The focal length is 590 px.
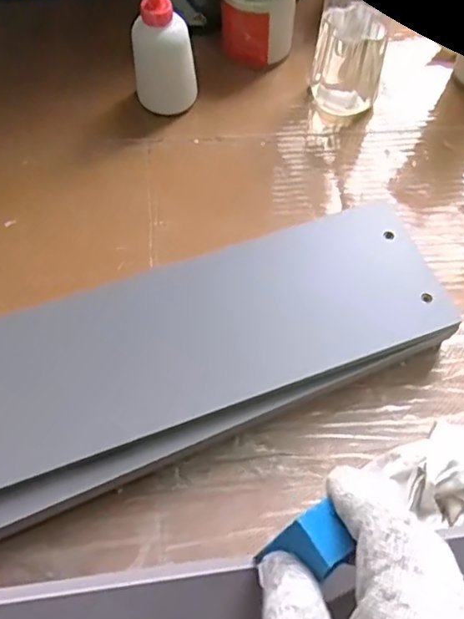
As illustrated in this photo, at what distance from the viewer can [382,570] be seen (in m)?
0.217

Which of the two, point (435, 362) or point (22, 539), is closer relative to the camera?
point (22, 539)

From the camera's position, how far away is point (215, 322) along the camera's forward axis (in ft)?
1.709

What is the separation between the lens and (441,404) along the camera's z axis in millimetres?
469

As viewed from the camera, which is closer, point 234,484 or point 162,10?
point 234,484

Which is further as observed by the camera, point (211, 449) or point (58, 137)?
point (58, 137)

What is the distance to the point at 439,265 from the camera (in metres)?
0.534

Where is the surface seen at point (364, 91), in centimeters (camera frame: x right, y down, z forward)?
(13.7, -22.5, 59.6)

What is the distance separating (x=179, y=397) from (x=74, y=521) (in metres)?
0.140

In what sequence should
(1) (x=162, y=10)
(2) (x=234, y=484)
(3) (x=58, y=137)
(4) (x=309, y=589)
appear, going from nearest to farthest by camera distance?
(4) (x=309, y=589)
(2) (x=234, y=484)
(1) (x=162, y=10)
(3) (x=58, y=137)

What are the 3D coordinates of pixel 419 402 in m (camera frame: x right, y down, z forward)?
(0.150, 0.074, 0.471)

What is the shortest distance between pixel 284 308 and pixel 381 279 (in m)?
0.088

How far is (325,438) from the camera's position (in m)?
0.462

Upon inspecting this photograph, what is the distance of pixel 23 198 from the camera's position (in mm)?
586

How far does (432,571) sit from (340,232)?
12.77 inches

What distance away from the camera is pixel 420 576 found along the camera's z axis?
0.707 feet

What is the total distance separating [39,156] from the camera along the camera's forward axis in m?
0.591

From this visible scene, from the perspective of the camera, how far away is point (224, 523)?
0.432 m

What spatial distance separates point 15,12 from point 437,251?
57.1 cm

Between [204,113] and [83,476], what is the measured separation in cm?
41.0

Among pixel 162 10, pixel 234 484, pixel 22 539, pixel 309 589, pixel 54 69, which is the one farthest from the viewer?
pixel 54 69

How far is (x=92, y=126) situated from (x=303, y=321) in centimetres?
30.8

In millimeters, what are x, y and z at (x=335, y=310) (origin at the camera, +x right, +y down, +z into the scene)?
(91, 1, 510)
